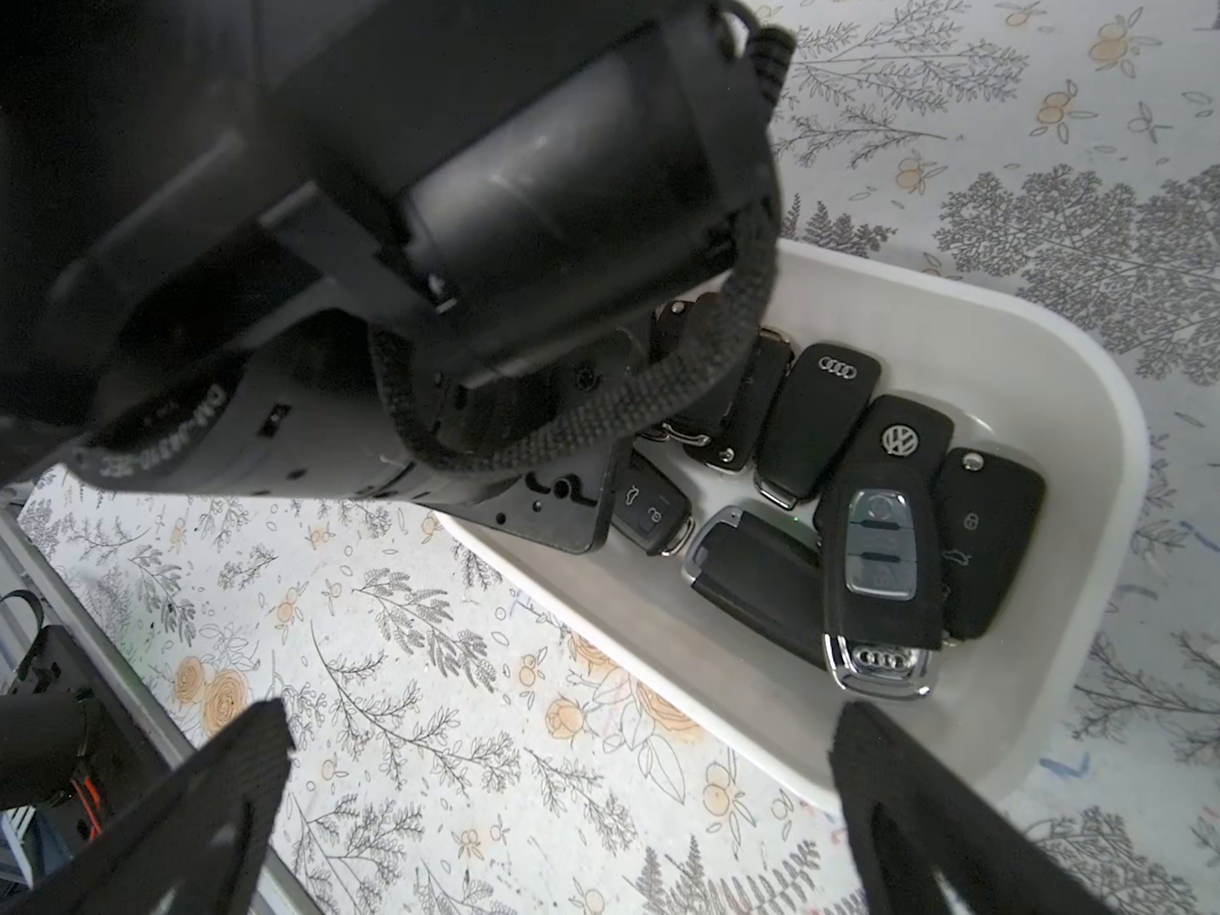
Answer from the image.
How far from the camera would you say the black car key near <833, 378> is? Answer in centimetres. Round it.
I'd estimate 24 cm.
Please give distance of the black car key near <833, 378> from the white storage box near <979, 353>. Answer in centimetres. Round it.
Around 5 cm, point to point.
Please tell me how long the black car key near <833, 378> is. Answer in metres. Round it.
0.07 m end to end.
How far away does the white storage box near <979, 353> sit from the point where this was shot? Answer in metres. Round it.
Estimated at 0.21 m.
